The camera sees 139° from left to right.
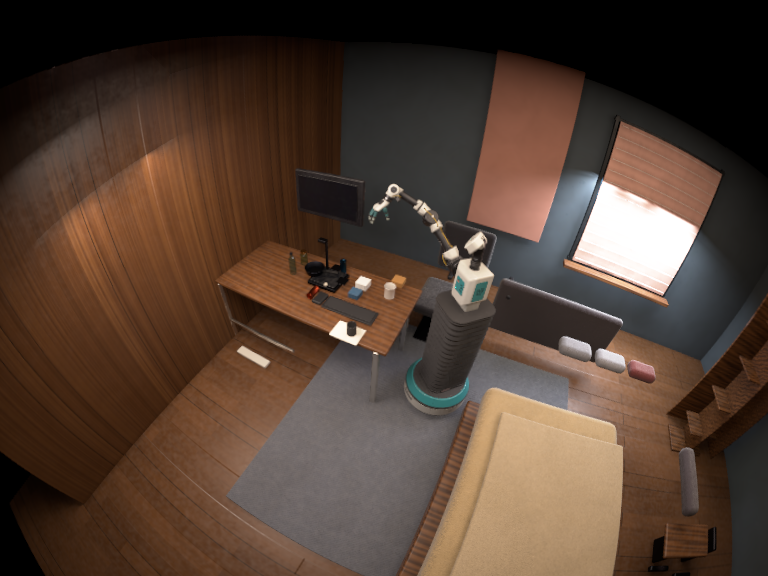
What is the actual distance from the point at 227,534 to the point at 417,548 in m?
1.347

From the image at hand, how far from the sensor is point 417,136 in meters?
3.358

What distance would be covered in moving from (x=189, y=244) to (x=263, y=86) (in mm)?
1511

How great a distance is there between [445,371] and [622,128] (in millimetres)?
2884

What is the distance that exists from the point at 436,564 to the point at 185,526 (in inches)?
71.46

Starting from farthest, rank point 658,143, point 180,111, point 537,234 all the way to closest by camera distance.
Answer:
point 537,234, point 658,143, point 180,111

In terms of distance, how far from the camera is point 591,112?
2.373 metres

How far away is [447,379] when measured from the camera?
235.6 centimetres

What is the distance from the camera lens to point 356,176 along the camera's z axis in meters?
3.996

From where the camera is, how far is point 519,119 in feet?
8.828

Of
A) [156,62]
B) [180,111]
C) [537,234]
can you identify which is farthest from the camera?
[537,234]

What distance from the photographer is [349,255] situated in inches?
172.15

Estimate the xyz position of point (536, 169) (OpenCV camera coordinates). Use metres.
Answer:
(1.607, -1.249, 2.911)

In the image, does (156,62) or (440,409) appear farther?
(440,409)

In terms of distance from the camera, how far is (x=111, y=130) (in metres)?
1.237

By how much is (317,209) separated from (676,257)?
391.9 centimetres

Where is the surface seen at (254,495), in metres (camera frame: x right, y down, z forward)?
(-0.963, 1.543, 1.866)

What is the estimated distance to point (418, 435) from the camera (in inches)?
94.58

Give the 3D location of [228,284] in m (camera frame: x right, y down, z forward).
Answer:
(-1.374, -0.031, 2.568)

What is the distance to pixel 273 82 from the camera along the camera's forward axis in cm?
233.6

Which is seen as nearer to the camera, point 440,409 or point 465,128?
point 440,409

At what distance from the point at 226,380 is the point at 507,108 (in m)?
3.835

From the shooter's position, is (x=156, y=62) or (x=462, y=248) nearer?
(x=156, y=62)
